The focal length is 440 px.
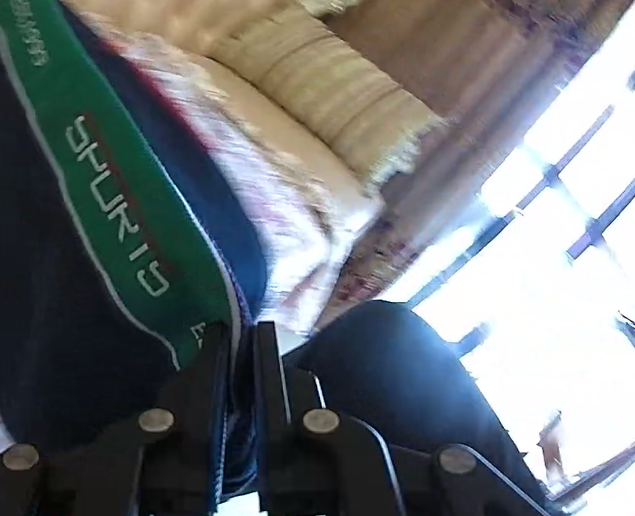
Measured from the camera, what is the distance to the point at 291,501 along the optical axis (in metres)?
0.067

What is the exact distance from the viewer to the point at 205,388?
86 mm

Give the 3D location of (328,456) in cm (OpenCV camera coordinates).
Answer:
(0.3, 3.4, 7.2)

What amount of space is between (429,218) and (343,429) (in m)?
1.219

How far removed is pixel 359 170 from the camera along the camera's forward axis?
1.035m

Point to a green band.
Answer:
[100,179]

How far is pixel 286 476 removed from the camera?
70 mm

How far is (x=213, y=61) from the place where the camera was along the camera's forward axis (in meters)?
1.047

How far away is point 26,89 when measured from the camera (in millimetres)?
118

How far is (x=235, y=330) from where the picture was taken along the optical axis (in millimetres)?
115

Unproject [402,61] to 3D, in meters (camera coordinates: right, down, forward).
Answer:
(0.284, -0.598, 1.256)

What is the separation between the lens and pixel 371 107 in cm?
104.2

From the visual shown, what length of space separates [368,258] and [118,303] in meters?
1.217

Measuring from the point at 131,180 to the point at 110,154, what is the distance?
0.011 m

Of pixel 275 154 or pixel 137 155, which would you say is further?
pixel 275 154

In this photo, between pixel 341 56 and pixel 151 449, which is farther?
pixel 341 56

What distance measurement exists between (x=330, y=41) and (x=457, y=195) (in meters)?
0.554

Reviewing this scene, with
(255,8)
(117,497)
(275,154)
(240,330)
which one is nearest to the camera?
(117,497)
